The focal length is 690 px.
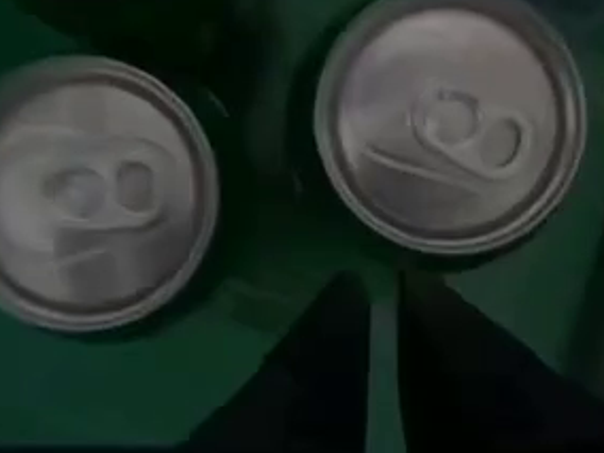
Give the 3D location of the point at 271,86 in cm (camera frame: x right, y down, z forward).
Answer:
(-1.2, -5.3, 26.0)

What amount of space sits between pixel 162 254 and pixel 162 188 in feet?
0.043

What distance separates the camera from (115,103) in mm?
139

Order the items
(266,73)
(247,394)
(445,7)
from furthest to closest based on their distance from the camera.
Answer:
1. (266,73)
2. (445,7)
3. (247,394)

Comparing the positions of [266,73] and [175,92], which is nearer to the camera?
[175,92]

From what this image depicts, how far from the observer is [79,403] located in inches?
10.40

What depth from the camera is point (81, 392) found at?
0.866ft

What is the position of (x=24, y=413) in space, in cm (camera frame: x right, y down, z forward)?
(-10.4, 7.0, 26.4)

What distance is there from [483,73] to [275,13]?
0.458 feet

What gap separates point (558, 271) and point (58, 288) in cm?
19.0

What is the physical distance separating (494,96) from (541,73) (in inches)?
0.45

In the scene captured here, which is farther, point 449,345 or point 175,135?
point 175,135

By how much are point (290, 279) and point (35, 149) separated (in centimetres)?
14.0

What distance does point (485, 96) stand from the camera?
0.452 ft

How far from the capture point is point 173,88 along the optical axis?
0.141 m

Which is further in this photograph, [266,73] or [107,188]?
[266,73]

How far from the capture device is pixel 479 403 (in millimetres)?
66

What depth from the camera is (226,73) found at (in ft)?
0.852

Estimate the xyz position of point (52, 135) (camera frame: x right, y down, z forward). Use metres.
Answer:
(-0.050, -0.018, 0.137)

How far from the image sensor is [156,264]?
5.41 inches

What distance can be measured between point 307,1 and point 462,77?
0.137m

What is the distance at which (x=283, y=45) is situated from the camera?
0.260 m

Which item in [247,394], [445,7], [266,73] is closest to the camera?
[247,394]
